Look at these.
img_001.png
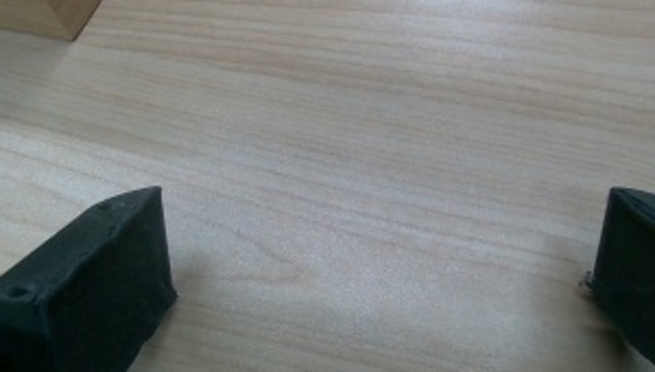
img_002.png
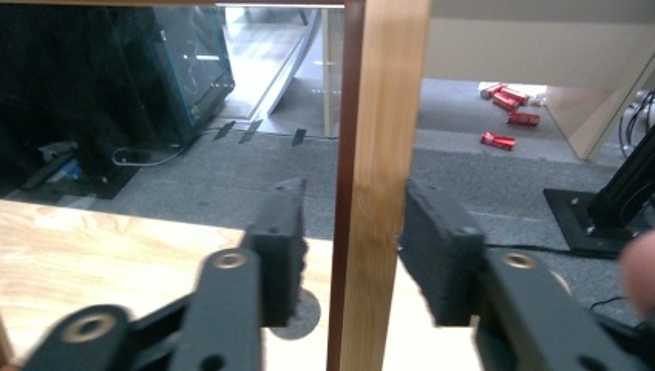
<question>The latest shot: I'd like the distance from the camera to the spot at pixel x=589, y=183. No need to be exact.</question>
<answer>138 cm</answer>
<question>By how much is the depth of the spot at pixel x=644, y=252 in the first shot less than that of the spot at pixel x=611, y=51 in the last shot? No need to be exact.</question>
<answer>115 cm</answer>
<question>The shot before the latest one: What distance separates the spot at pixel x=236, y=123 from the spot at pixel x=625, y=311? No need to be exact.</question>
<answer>9 cm</answer>
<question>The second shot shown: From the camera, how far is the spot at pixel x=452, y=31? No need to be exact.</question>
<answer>127 cm</answer>
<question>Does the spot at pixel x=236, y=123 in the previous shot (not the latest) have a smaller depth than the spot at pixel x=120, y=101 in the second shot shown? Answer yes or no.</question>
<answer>yes</answer>
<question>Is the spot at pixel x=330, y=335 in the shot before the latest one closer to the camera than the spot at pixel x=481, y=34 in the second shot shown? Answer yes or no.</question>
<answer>yes</answer>
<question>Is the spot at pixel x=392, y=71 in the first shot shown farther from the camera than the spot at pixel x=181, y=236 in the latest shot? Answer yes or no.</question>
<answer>no</answer>
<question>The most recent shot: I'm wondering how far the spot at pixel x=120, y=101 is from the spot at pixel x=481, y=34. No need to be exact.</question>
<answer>139 cm</answer>
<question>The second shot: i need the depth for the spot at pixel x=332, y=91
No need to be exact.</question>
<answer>157 cm</answer>
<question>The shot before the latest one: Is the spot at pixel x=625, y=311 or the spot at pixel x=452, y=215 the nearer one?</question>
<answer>the spot at pixel x=625, y=311</answer>
